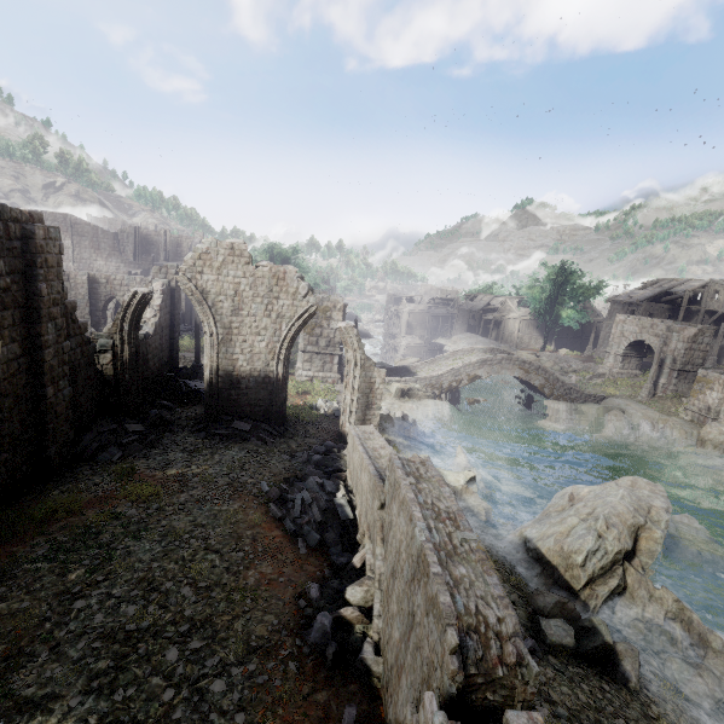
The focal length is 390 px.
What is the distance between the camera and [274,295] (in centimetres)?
1563

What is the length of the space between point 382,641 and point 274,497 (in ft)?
18.5

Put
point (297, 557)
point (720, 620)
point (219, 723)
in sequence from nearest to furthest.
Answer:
1. point (219, 723)
2. point (297, 557)
3. point (720, 620)

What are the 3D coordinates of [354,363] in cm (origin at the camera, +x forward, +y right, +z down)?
(1683, -33, 8)

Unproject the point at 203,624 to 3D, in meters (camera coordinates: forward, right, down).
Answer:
(6.57, -2.75, 4.56)

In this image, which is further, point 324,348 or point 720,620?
point 324,348

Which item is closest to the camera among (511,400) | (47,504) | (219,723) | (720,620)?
(219,723)

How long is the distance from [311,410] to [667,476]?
68.9 ft

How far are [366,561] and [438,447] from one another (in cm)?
1553

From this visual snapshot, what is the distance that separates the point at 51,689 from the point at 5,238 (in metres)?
9.45

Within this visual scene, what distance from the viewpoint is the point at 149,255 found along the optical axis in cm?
5237

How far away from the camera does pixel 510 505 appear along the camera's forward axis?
17931 mm

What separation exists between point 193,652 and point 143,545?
3.29m

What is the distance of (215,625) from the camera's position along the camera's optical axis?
21.6 ft

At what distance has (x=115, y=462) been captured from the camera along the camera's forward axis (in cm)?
1238

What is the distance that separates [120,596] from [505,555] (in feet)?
34.5

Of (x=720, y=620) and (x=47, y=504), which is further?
(x=720, y=620)

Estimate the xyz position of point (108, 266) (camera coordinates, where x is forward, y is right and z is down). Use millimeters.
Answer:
(50917, -33589, -12549)

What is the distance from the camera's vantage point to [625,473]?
75.8 ft

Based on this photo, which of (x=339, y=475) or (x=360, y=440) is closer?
(x=360, y=440)

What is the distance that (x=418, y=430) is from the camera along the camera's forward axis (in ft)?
77.4

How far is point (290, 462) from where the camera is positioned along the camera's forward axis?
1413 cm

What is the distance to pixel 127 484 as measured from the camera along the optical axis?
11.0 m
